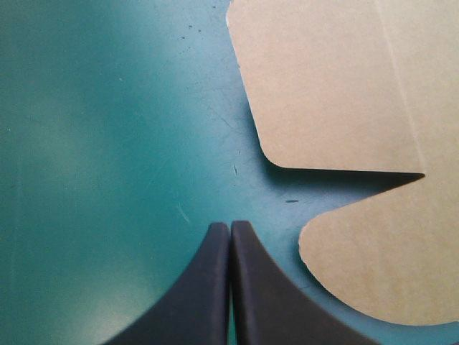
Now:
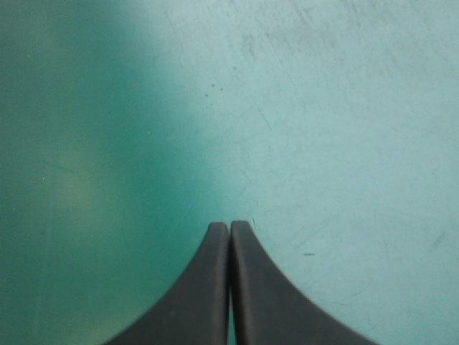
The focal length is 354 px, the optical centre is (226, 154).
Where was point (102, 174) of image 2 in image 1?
[74, 124]
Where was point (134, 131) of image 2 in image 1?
[106, 78]
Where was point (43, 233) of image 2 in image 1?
[13, 187]
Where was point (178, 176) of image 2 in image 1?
[155, 125]
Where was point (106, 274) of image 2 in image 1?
[83, 227]
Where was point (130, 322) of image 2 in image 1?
[109, 273]
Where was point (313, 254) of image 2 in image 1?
[296, 201]
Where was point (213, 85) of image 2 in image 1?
[190, 26]
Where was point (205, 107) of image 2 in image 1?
[182, 50]
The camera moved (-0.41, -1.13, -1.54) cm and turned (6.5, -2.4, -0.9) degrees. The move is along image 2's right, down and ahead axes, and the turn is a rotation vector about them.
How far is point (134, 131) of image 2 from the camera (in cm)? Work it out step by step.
Match in image 1: (106, 78)
Lens distortion: small
Without the rotation = (106, 78) rotated by (-6.5, 2.4, 0.9) degrees = (125, 118)
Parallax in y = 118 − 131 = -13 px
Pixels from centre = 118 − 154 = -36 px
Depth = (focal length × move down − pixels from centre × move ahead) ÷ parallax = (354 × (-1.13) − (-36) × (-1.54)) ÷ (-13) = (-400.02 − 55.44) ÷ (-13) = -455.46 ÷ (-13) = 35.0 cm
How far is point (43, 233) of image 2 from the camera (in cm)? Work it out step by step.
Match in image 1: (13, 187)
Lens distortion: small
Without the rotation = (13, 187) rotated by (-6.5, 2.4, 0.9) degrees = (29, 224)
Parallax in x = 29 − 43 = -14 px
Pixels from centre = 29 − 226 = -197 px
Depth = (focal length × move right − pixels from centre × move ahead) ÷ parallax = (354 × (-0.41) − (-197) × (-1.54)) ÷ (-14) = (-145.14 − 303.38) ÷ (-14) = -448.52 ÷ (-14) = 32.0 cm
